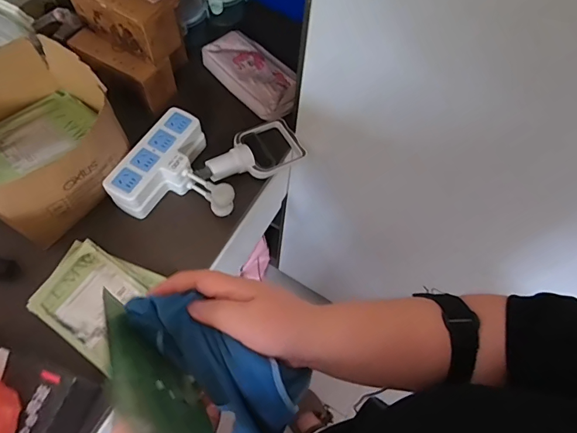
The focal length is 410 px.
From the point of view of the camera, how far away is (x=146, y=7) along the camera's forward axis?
24.13 inches

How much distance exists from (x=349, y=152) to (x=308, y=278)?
546mm

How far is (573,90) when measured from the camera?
444 mm

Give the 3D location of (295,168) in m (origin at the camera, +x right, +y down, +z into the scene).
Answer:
(0.015, -0.099, 0.840)

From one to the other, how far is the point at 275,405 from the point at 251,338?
6.6cm

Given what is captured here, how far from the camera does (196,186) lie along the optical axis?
0.65 m

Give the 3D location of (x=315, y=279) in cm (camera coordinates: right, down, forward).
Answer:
(8.0, 18.6, 119.3)

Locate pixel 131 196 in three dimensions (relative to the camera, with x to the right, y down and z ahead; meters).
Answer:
(-0.232, -0.030, 0.602)

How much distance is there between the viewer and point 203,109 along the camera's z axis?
767 mm

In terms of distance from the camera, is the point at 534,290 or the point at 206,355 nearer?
the point at 206,355

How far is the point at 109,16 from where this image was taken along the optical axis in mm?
625

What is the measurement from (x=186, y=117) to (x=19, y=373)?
0.42 m

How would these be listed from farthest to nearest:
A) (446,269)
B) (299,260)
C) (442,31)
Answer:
(299,260), (446,269), (442,31)

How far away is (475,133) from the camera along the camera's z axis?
602 millimetres

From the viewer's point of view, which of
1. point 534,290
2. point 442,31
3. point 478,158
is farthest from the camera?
point 534,290

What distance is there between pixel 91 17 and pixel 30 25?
0.365 feet

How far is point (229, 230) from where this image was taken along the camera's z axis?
710mm

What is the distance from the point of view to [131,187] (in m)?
0.60

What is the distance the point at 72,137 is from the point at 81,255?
17.1 centimetres

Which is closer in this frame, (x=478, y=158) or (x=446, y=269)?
(x=478, y=158)

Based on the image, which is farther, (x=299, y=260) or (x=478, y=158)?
(x=299, y=260)

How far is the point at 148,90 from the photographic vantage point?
690mm

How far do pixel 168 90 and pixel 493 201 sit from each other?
0.59 metres
